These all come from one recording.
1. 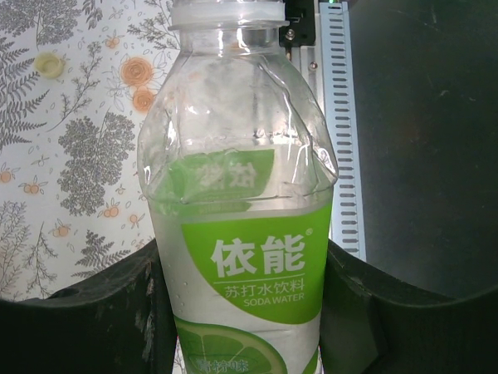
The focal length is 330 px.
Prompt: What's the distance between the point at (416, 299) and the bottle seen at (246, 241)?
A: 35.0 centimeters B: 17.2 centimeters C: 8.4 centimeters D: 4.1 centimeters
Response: D

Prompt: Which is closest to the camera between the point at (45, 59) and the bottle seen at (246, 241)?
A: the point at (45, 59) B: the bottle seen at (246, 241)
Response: B

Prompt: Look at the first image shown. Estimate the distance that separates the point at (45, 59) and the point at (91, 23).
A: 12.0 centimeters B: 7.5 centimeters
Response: B

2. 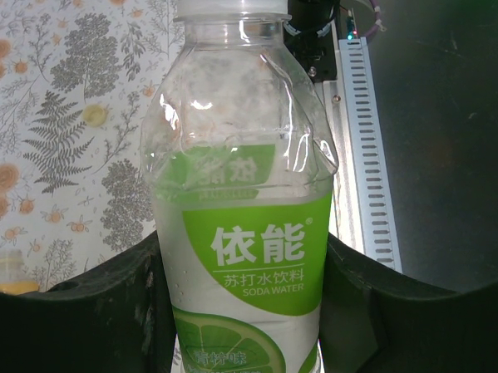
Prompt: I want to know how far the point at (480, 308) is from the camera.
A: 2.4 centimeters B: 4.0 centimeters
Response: B

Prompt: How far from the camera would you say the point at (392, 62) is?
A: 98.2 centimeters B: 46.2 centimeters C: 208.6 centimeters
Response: B

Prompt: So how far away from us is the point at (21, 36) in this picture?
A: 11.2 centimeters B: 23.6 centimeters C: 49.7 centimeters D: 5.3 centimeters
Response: C

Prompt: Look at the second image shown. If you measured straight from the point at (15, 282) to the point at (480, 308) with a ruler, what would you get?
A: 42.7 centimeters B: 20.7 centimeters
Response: A

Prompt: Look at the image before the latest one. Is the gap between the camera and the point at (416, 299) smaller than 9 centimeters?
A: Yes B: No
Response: A

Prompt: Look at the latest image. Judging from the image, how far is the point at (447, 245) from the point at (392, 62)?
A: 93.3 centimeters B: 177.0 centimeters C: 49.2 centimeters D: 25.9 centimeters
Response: D

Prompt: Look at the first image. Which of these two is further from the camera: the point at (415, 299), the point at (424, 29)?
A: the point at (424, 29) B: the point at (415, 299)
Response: A

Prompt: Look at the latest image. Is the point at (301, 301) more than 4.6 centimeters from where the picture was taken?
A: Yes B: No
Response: A

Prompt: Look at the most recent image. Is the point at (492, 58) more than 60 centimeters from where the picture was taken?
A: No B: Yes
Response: A

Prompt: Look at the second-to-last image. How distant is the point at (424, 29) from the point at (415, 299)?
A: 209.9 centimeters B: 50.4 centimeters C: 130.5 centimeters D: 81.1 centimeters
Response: B

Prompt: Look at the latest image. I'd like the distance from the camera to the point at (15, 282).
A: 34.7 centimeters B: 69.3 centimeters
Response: A

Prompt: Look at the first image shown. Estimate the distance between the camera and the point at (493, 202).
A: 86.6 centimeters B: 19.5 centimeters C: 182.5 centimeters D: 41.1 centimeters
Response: D

